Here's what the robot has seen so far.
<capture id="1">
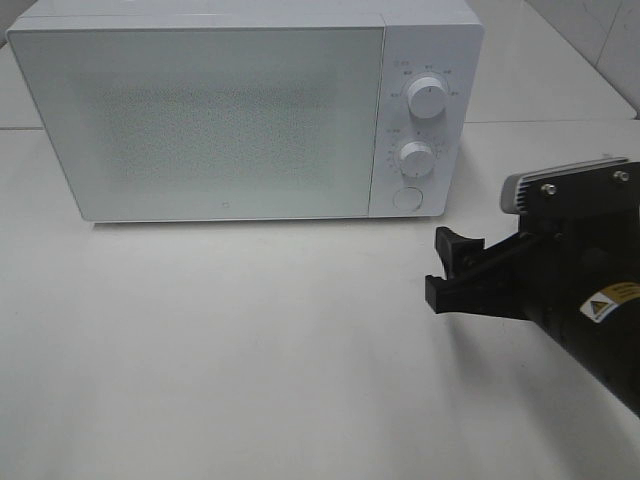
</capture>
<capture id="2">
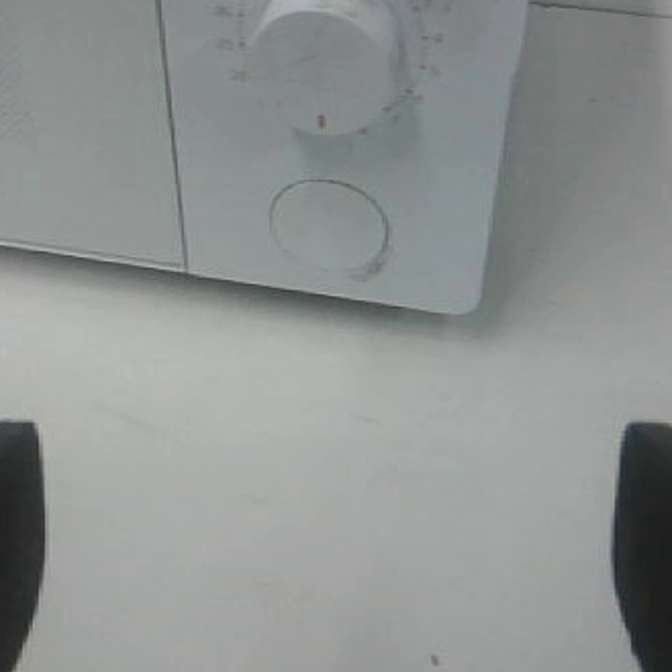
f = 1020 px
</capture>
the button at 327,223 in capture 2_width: 4 cm
